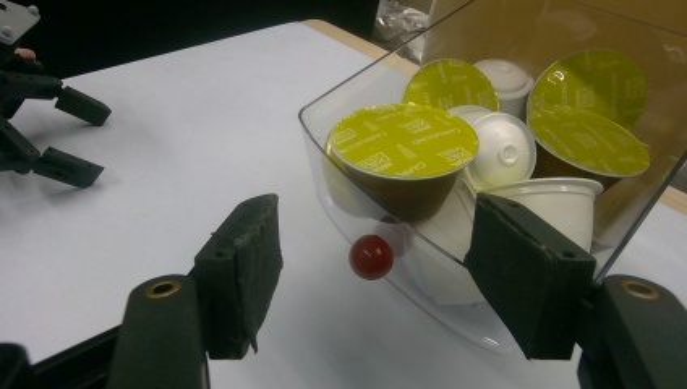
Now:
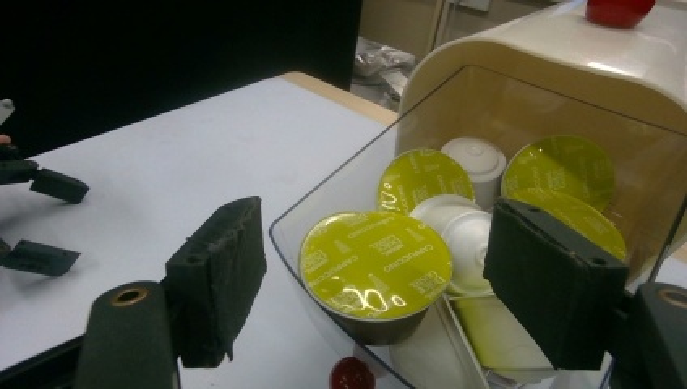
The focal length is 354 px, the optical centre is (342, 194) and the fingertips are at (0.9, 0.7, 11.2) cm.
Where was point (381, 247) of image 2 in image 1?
[410, 127]
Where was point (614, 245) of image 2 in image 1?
[638, 156]
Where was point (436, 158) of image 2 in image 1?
[465, 69]
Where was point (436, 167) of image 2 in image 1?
[464, 78]
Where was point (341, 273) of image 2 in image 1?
[370, 143]
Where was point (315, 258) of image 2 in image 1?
[344, 134]
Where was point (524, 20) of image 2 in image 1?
out of view
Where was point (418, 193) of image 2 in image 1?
[444, 102]
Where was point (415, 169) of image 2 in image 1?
[443, 78]
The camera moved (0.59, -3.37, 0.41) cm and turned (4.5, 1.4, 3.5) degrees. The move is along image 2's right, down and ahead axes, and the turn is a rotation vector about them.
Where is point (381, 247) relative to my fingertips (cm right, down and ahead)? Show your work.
In image 1: (410, 127)
Lens distortion: small
Without the rotation = (410, 127) rotated by (-4.5, -1.4, -3.5) degrees = (397, 152)
Shift in y = 152 - 247 = -95 px
Pixels from centre = 152 - 194 = -42 px
Depth = (focal length * move down - pixels from centre * move ahead) / shift = (354 * (-3.37) - (-42) * 0.41) / (-95) = (-1192.98 - (-17.22)) / (-95) = -1175.76 / (-95) = 12.4 cm
Right of the camera = (x - centre x) * depth / focal length = (381 - 342) * 12.4 / 354 = 1.4 cm
Down from the camera = (y - centre y) * depth / focal length = (247 - 194) * 12.4 / 354 = 1.9 cm
From the fingertips = (right, down, depth) - fingertips = (1.4, 1.9, 12.4) - (0.9, 0.7, 11.2) = (0.5, 1.2, 1.2) cm
Between the fingers? maybe
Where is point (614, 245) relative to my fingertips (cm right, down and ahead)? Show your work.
In image 1: (638, 156)
Lens distortion: small
Without the rotation = (638, 156) rotated by (-4.5, -1.4, -3.5) degrees = (620, 167)
Shift in y = 167 - 245 = -78 px
Pixels from centre = 167 - 194 = -27 px
Depth = (focal length * move down - pixels from centre * move ahead) / shift = (354 * (-3.37) - (-27) * 0.41) / (-78) = (-1192.98 - (-11.07)) / (-78) = -1181.91 / (-78) = 15.2 cm
Right of the camera ≈ 11.9 cm
Down from the camera ≈ 2.2 cm
From the fingertips = (right, down, depth) - fingertips = (11.9, 2.2, 15.2) - (0.9, 0.7, 11.2) = (11.0, 1.5, 4.0) cm
Between the fingers? no
